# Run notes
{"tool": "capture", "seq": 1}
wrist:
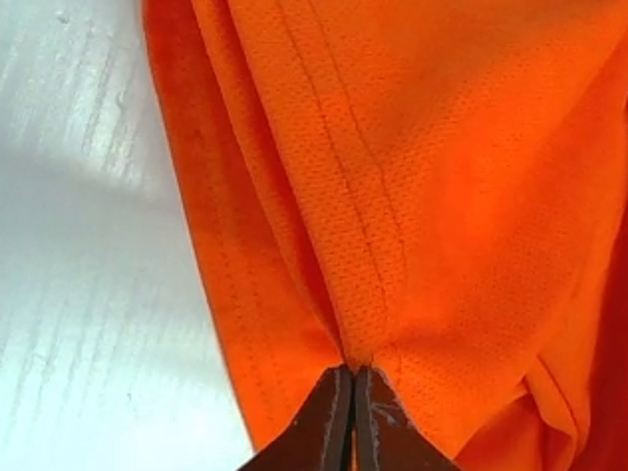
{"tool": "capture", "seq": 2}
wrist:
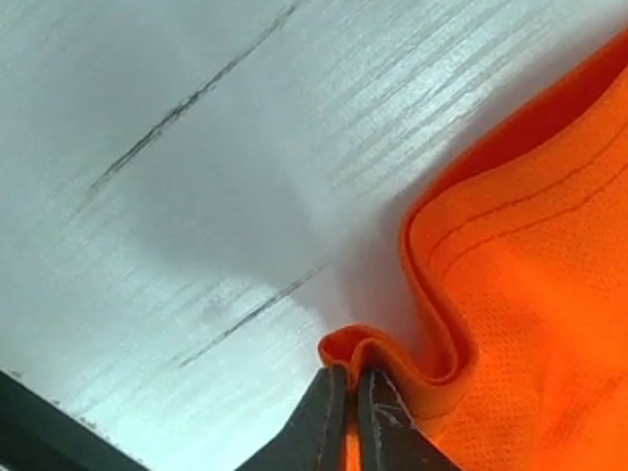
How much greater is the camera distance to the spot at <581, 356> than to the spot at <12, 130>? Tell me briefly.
Something like 3.0cm.
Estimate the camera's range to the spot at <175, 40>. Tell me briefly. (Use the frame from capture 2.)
Close to 12.8cm.
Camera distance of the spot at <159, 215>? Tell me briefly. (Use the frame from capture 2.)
Approximately 14.3cm.
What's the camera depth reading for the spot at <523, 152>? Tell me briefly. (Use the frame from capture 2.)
14.3cm.
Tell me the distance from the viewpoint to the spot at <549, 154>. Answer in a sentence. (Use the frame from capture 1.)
It's 22.8cm away.
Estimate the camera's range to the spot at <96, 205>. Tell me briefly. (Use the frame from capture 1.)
Roughly 20.8cm.
